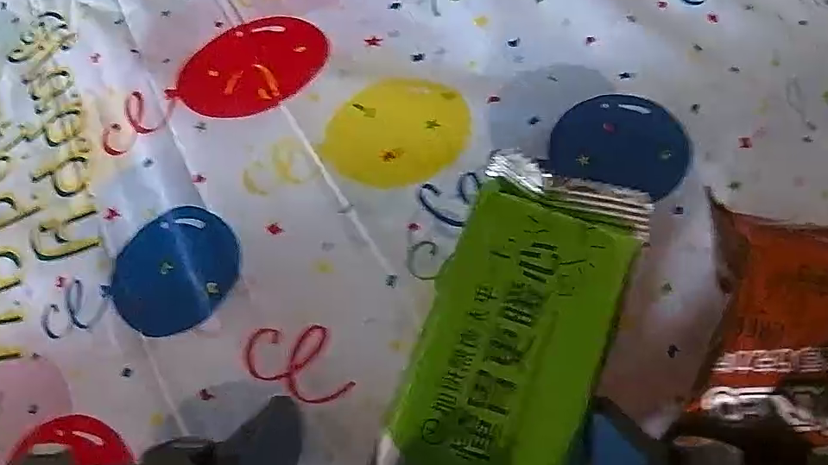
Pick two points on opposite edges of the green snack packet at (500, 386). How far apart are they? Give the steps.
True span ~ 4.0 cm
Opposite edges: (410, 358), (587, 414)
Span in pixels = sqrt((587 - 410)**2 + (414 - 358)**2) = 186 px
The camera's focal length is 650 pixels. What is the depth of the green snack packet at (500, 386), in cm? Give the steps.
Distance from the camera = focal length * true span / span in pixels = 650 * 4.0 / 186 = 14.0 cm
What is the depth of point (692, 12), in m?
0.209
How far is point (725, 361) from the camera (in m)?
0.124
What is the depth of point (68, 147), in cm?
19.8
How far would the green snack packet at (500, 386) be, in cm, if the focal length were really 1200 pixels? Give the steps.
Distance from the camera = focal length * true span / span in pixels = 1200 * 4.0 / 186 = 25.8 cm
